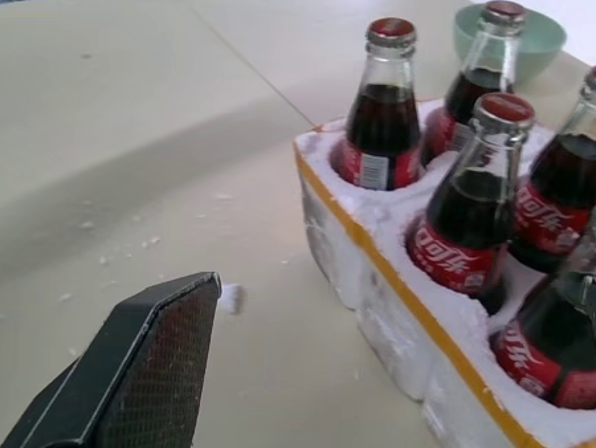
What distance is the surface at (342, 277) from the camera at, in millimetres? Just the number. 340
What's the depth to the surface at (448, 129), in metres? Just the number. 0.345
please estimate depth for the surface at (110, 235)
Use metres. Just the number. 0.427
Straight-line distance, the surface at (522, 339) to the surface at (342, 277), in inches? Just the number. 5.3
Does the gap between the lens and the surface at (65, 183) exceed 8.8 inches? yes
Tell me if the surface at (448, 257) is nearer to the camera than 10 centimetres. no
